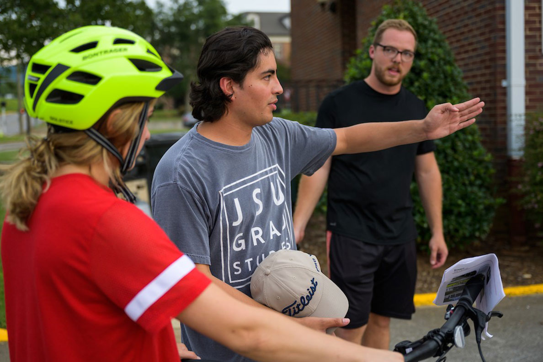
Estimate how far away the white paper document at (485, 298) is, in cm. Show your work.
Edge pixels: (436, 293), (505, 293)
Actual span ~ 23.4 cm
Span in the image = 505 - 436 = 69 px
Focal length ~ 570 px
Depth = focal length * actual span / span in the image = 570 * 23.4 / 69 = 193.3 cm
